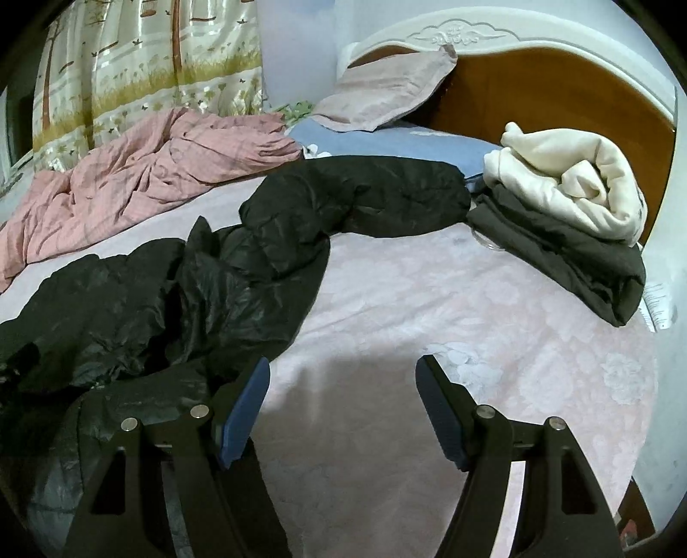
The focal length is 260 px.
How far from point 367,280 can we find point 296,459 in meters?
0.184

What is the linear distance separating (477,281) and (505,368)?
4.39 inches

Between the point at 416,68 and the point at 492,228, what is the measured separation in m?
0.549

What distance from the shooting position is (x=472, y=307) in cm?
23.2

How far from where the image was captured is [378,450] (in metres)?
0.141

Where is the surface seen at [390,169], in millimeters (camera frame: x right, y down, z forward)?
(69, -173, 348)

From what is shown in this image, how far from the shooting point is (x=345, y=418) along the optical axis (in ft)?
0.524

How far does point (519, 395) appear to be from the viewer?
0.509 feet

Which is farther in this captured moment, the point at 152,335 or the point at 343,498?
the point at 152,335

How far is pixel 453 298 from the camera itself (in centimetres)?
24.3

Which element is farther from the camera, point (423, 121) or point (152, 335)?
point (423, 121)

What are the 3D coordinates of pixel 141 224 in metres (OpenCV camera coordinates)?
(-0.387, -0.124, 0.386)

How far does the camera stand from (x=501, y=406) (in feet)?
0.499

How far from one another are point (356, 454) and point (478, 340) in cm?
13.7

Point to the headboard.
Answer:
(537, 95)

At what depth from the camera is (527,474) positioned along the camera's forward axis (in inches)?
2.04

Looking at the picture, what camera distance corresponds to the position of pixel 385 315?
0.233 m

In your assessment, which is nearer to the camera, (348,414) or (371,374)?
(348,414)
